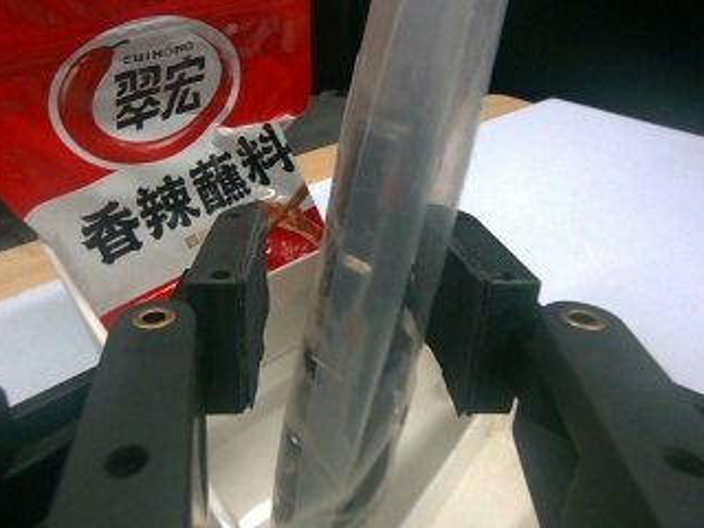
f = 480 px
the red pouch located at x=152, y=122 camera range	0.209m.
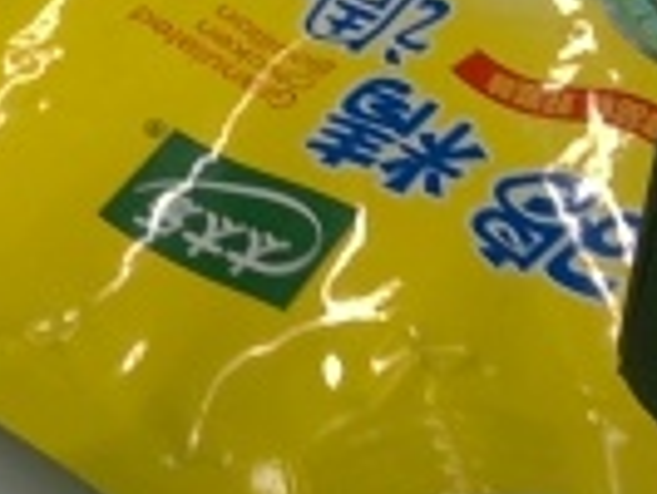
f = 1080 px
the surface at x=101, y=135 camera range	0.156m.
